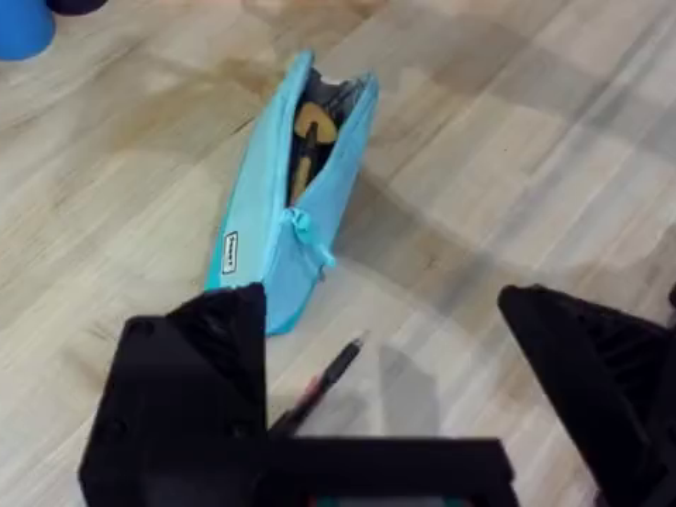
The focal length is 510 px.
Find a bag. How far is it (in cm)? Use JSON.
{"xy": [279, 226], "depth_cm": 34.2}
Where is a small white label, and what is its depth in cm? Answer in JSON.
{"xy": [230, 252], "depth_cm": 39.0}
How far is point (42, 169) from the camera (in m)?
0.452
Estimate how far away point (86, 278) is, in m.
0.422
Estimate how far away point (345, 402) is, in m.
0.403
